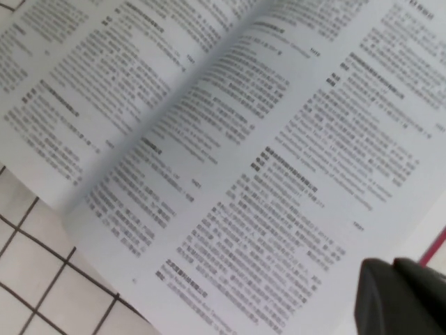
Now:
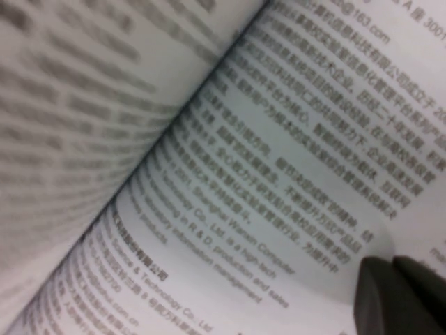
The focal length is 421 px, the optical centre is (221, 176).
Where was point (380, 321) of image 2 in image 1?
on the gripper
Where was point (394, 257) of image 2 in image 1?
on the gripper
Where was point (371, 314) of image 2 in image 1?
on the gripper
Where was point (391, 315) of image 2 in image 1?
on the gripper
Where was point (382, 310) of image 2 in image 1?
on the gripper
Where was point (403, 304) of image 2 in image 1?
on the gripper
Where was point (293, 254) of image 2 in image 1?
[231, 157]
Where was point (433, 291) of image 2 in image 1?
on the gripper
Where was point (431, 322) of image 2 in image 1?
on the gripper
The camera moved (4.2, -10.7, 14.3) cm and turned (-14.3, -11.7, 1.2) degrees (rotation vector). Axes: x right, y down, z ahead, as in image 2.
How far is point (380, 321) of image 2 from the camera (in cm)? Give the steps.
Same point in image 1: it moves with the camera, so can't triangulate
Depth by eye ≈ 8.9 cm
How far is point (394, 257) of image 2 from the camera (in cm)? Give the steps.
Same point in image 1: it moves with the camera, so can't triangulate
Depth by eye ≈ 11.5 cm
